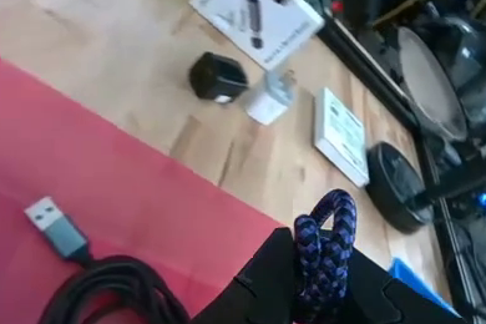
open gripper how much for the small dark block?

Approximately 0.051 m.

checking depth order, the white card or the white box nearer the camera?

The white box.

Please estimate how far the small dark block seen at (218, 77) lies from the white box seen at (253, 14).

Approximately 0.128 m.

